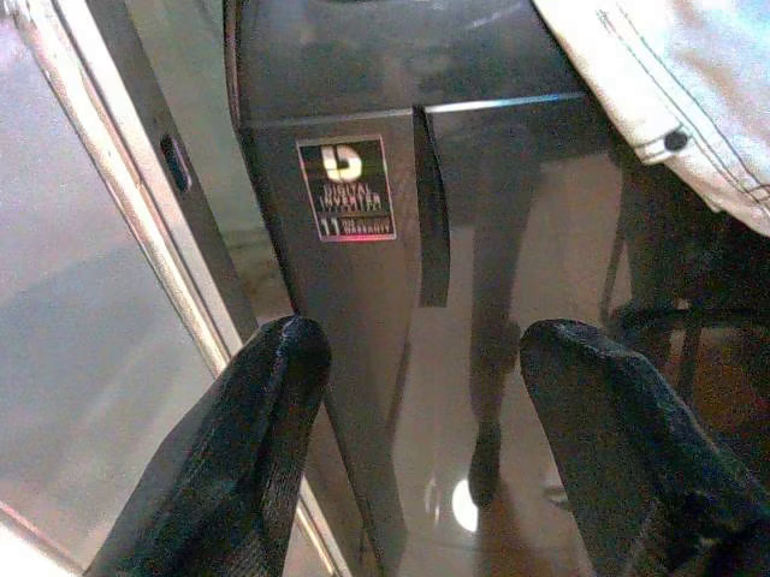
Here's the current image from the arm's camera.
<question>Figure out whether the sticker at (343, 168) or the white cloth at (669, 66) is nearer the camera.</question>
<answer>The white cloth.</answer>
